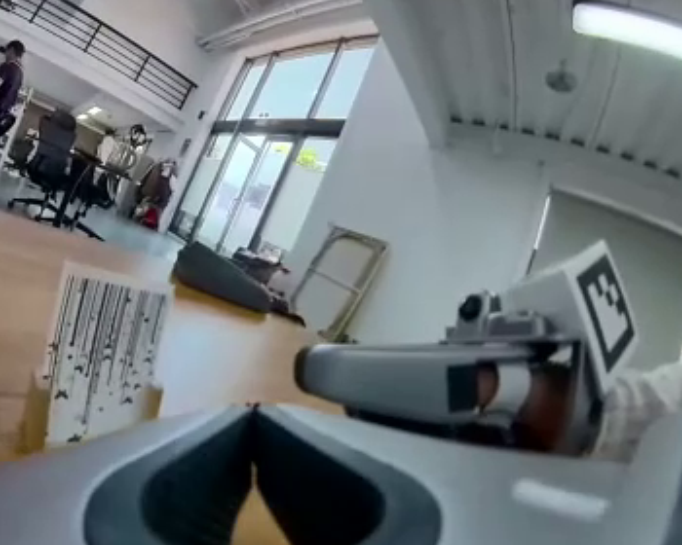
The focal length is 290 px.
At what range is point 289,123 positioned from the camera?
4.364 metres

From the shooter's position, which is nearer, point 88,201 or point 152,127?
point 88,201

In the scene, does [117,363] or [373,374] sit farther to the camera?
[117,363]

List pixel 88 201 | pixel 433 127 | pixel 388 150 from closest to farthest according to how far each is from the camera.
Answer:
pixel 88 201 → pixel 433 127 → pixel 388 150

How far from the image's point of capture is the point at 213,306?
731 millimetres

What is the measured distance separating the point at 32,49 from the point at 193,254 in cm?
599.5

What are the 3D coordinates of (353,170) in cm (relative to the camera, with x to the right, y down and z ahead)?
(18.4, -120.3, 346.0)

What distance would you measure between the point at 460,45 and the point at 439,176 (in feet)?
4.289

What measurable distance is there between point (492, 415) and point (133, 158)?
2.082 metres

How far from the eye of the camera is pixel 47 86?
3.327 m

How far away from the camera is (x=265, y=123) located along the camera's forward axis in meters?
4.580

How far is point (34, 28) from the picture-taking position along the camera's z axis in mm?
2159

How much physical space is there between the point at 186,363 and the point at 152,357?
0.695 feet

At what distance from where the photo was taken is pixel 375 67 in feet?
11.733

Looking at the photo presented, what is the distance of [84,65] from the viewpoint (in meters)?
3.212

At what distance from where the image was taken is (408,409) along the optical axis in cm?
11.6

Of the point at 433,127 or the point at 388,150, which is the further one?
the point at 388,150

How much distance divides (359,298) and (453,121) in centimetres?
208.8

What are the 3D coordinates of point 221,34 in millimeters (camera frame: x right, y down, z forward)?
(-2119, -4992, 4659)

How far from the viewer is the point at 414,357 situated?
4.66 inches

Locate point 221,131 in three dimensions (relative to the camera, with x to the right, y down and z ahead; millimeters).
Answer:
(-2218, -2825, 5068)

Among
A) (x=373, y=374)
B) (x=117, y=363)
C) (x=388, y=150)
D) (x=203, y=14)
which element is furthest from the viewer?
(x=203, y=14)

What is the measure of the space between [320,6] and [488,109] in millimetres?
3345
